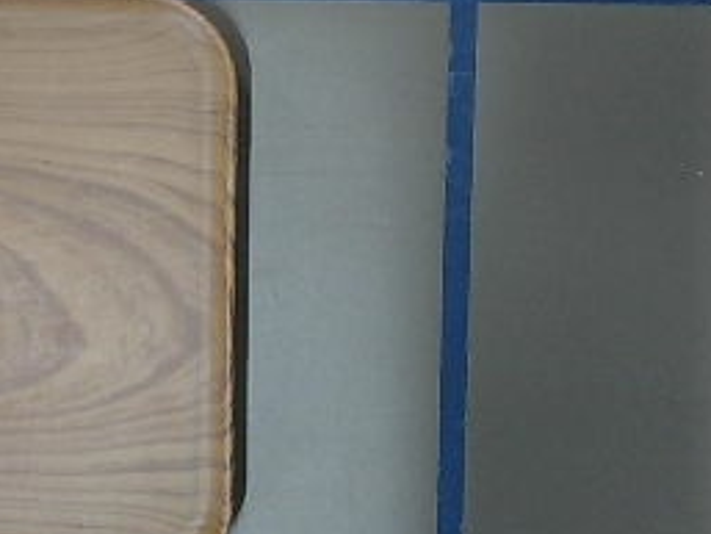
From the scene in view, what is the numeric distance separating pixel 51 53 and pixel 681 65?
230mm

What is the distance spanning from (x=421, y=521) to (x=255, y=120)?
16.5 centimetres

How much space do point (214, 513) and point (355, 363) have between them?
7.8cm

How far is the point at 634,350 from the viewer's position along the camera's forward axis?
482mm

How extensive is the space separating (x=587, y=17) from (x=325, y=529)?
0.216 m

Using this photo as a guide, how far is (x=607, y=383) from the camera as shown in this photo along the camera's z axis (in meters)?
0.485

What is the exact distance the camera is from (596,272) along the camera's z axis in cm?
47.7

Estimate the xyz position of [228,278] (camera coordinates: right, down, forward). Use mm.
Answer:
(-47, 4, 475)

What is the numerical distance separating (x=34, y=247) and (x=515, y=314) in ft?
0.593

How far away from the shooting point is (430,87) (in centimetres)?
46.5

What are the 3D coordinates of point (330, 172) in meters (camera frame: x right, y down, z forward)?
(-0.009, -0.035, 0.472)

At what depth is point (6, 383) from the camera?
19.22 inches

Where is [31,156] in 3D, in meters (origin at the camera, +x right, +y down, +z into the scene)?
(-0.119, -0.041, 0.472)

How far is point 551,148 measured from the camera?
0.469 meters

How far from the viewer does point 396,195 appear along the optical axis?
473 mm

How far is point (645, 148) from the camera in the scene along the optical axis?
0.468m

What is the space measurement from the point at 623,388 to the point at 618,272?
4.4 cm

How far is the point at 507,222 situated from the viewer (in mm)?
474
